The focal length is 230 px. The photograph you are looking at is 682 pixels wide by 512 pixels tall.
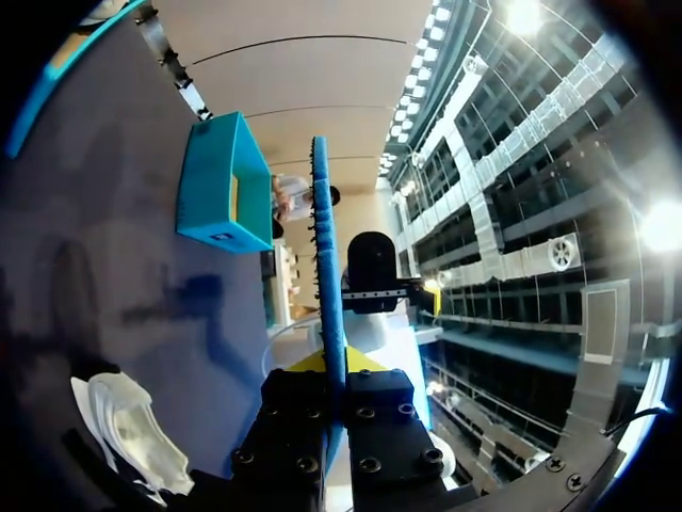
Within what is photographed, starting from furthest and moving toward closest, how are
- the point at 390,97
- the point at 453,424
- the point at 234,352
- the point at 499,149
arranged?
the point at 453,424, the point at 499,149, the point at 390,97, the point at 234,352

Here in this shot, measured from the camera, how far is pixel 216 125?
0.419 meters

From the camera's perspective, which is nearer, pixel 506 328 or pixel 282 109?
pixel 282 109

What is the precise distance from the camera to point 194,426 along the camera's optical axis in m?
0.306

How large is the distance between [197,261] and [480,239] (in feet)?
17.291

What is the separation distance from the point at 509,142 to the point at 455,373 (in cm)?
615.1

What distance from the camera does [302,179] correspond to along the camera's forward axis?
2.037 meters

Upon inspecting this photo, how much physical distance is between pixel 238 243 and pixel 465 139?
5.509 metres

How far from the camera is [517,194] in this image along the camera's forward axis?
3526 millimetres

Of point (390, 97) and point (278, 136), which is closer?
point (390, 97)

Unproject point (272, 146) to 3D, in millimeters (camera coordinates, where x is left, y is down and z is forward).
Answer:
(723, -1248, 2155)

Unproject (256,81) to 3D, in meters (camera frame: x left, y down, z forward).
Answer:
(0.674, -1.471, 1.315)

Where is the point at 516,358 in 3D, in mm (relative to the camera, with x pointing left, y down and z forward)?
(-3821, 2096, 3383)

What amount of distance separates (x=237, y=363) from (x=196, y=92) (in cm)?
214.7

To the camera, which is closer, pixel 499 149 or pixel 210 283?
pixel 210 283

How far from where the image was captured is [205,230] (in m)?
0.428

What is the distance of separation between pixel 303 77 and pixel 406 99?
4475 mm

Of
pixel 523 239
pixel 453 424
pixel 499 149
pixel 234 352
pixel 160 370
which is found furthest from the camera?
pixel 453 424

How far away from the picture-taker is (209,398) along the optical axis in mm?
405

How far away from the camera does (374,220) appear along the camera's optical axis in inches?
109.36

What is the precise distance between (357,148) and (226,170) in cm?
228.4

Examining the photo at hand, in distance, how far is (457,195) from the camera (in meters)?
4.788

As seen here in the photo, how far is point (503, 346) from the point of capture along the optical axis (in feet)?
12.578
